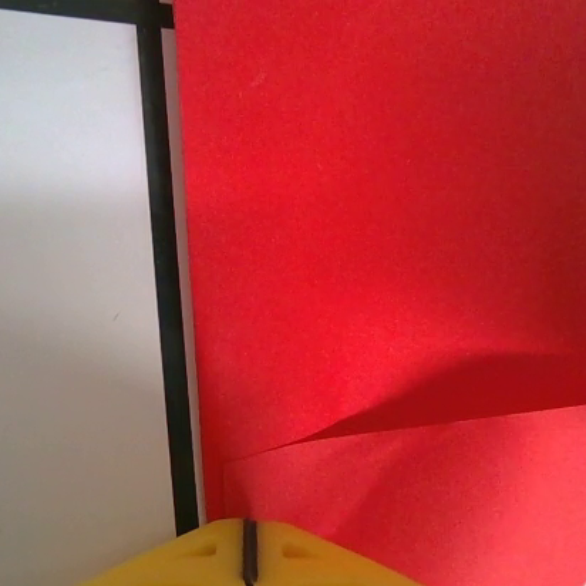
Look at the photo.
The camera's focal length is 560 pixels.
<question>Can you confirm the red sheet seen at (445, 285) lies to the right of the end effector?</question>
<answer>yes</answer>
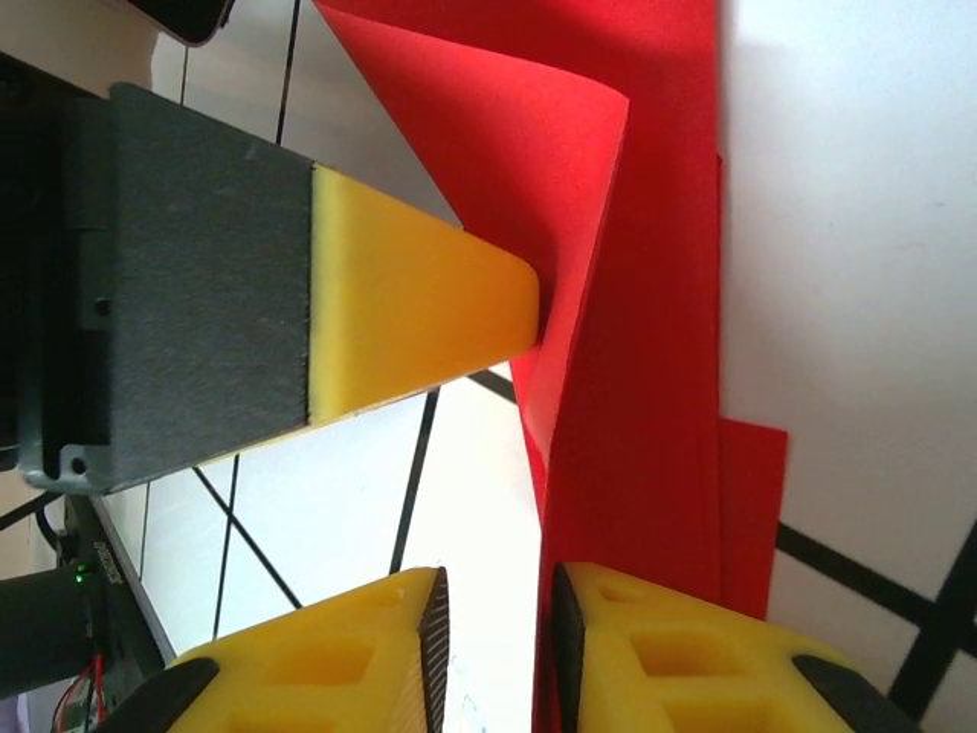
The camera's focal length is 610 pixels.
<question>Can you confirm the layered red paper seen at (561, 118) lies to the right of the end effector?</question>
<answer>yes</answer>
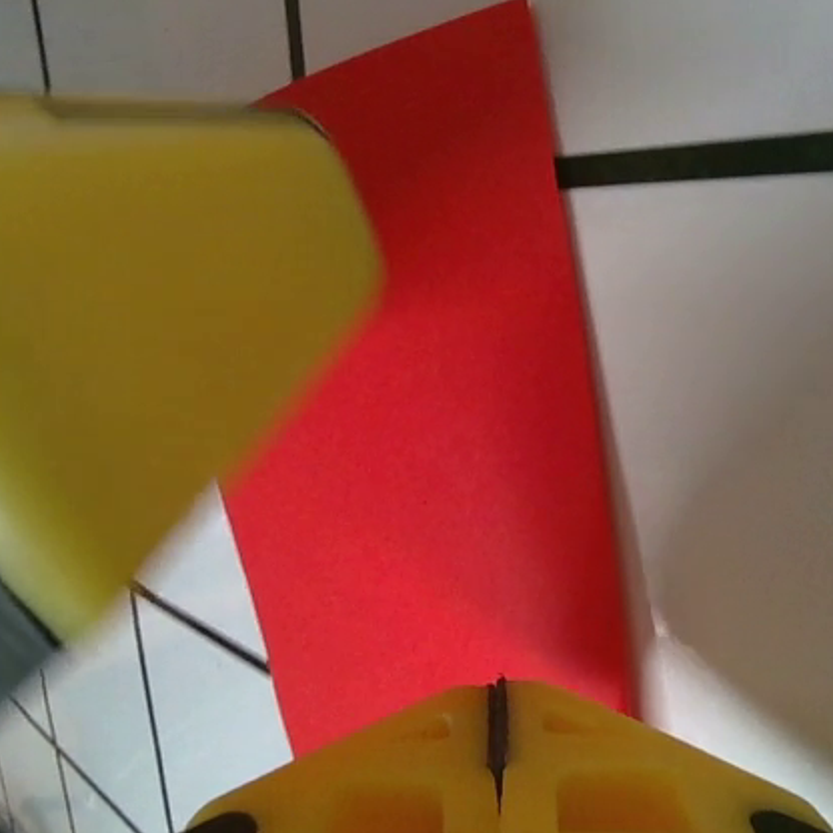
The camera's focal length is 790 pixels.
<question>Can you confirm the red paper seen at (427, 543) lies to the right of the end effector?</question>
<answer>no</answer>
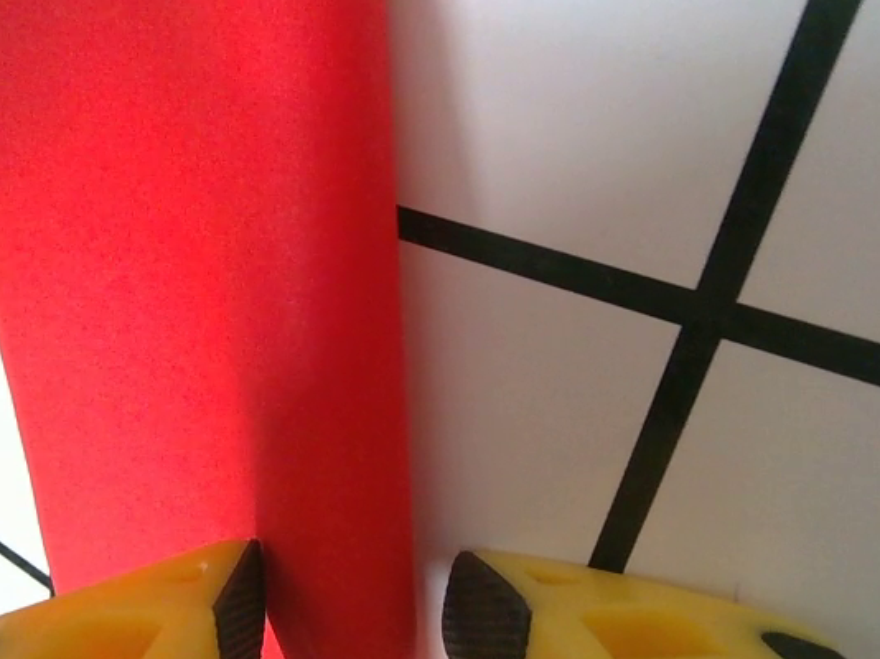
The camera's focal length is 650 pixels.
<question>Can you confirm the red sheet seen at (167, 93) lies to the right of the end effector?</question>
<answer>no</answer>
